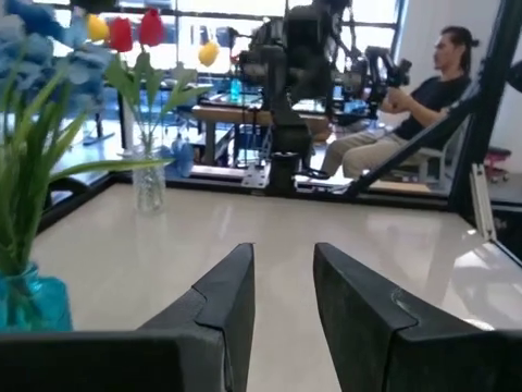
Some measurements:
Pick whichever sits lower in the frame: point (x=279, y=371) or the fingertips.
point (x=279, y=371)
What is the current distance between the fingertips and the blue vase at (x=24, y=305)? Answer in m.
0.226 metres
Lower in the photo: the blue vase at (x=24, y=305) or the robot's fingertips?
the blue vase at (x=24, y=305)
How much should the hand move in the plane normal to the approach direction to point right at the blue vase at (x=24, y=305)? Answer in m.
left 0.171 metres, down 0.099 metres
